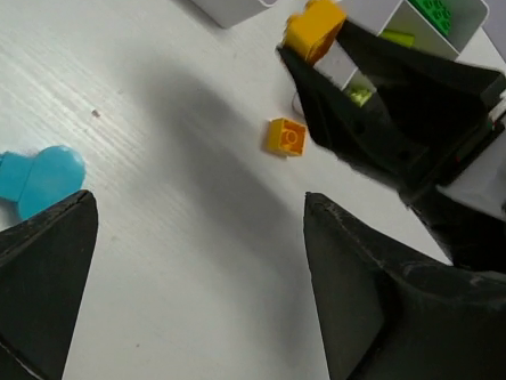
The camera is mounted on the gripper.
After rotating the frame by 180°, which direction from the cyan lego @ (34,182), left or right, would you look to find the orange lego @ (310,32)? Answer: left
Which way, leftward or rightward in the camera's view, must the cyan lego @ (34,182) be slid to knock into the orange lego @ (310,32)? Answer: rightward
